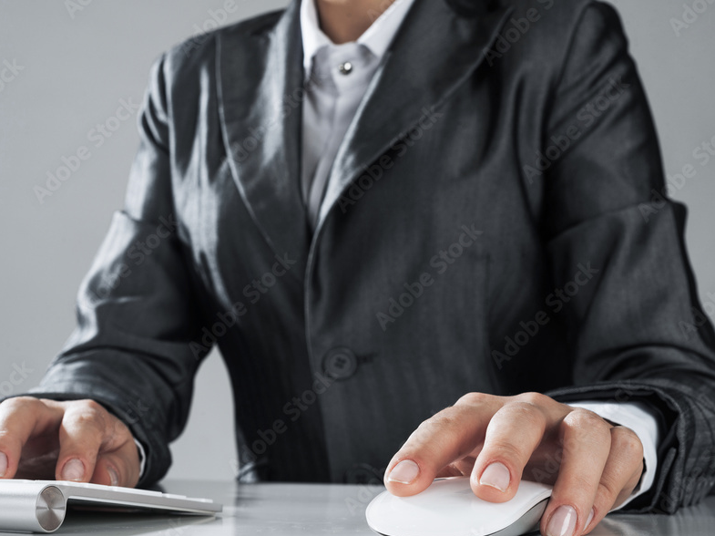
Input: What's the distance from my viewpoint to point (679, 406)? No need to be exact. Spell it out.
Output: Six hundred twenty millimetres
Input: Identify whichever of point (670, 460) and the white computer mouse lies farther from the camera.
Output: Point (670, 460)
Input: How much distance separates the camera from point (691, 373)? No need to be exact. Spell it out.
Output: Six hundred ninety-three millimetres
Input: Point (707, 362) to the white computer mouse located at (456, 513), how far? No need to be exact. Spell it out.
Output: Two hundred seventy-nine millimetres
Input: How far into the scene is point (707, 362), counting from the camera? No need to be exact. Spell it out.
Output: Seven hundred eight millimetres
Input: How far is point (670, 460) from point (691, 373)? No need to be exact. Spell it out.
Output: Ninety-seven millimetres
